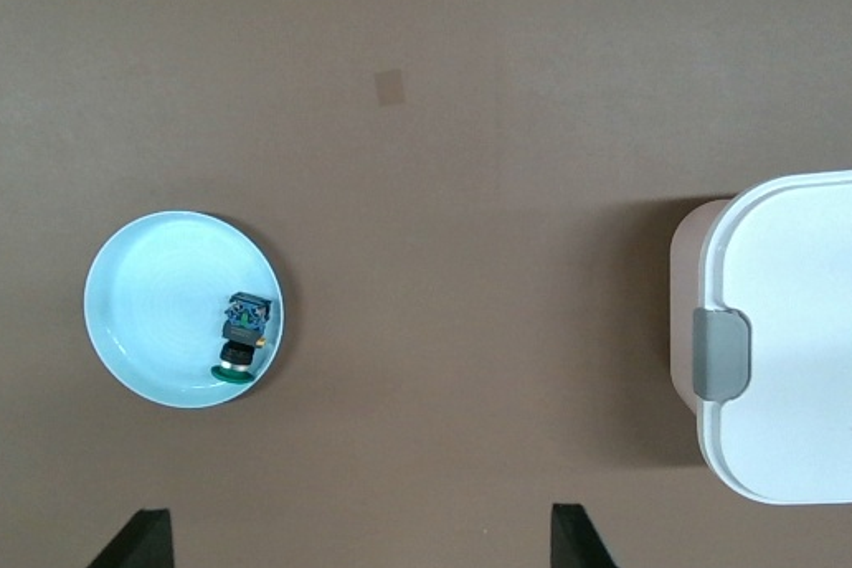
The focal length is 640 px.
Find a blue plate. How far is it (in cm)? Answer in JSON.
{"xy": [164, 278], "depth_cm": 59.9}
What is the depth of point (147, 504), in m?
0.64
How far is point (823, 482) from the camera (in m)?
0.45
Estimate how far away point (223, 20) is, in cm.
56.0
